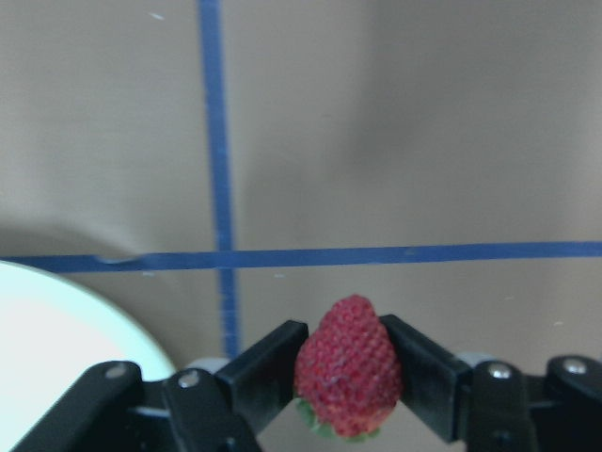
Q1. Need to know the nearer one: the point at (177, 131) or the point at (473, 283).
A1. the point at (177, 131)

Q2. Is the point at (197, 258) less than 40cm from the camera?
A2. yes

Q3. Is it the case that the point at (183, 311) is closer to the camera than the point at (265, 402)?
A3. no

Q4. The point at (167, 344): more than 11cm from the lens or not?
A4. yes

